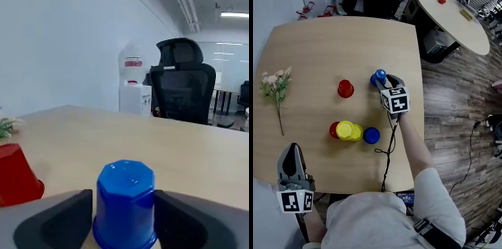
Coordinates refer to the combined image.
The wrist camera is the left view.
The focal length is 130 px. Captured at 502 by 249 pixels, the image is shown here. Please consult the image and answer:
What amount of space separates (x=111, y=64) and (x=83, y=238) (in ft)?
4.88

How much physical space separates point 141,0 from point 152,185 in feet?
8.17

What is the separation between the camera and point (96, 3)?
3.351 feet

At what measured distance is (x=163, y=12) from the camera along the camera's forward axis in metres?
2.38

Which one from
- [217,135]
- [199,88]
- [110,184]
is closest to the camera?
[110,184]

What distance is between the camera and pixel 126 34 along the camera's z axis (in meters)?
1.48

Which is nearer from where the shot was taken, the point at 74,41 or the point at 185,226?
the point at 185,226

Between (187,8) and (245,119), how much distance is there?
3.44 metres

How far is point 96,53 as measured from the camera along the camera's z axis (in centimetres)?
116.0

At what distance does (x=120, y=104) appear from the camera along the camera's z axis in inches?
62.82

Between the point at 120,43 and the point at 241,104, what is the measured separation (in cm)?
440.0

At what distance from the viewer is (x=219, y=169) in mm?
221

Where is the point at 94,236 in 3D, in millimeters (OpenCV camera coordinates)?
(-32, 121, 118)

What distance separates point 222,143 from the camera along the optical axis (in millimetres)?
319

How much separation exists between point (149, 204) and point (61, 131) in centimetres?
39.1

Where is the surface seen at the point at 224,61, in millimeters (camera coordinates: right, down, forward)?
(3310, -2093, 3636)

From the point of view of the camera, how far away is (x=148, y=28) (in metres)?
1.93

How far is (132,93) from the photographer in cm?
146.0

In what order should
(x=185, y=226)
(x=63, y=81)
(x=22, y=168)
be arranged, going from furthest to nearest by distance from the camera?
(x=63, y=81) → (x=22, y=168) → (x=185, y=226)

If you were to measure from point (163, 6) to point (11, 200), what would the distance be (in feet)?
11.87

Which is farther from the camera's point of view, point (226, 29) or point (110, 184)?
point (226, 29)

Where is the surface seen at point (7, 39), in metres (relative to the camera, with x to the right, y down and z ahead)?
(-0.679, -0.497, 0.555)

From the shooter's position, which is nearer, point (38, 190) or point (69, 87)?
point (38, 190)
